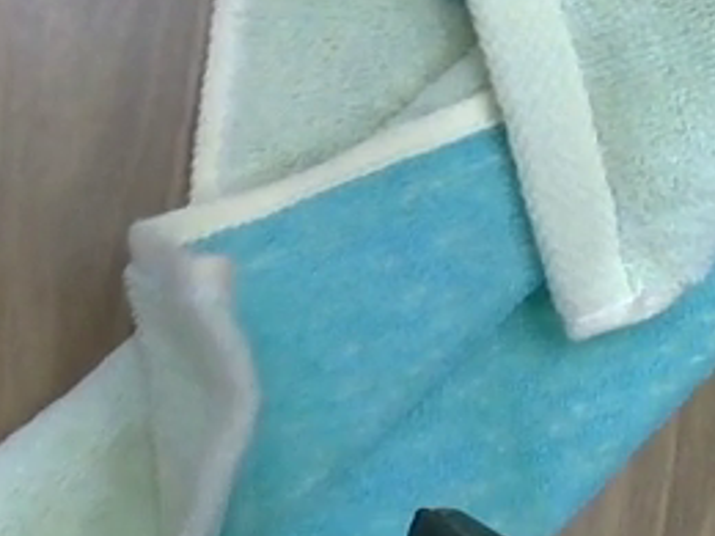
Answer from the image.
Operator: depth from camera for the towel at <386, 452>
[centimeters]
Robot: I'd say 21.8 centimeters.
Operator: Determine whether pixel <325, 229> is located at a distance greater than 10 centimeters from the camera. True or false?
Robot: true
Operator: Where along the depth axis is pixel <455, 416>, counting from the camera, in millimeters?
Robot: 222 millimeters.
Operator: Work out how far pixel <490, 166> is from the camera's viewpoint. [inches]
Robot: Close to 8.2 inches.
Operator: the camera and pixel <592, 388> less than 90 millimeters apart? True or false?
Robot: false
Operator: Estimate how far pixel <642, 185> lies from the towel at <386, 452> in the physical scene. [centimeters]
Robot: ~6.9 centimeters
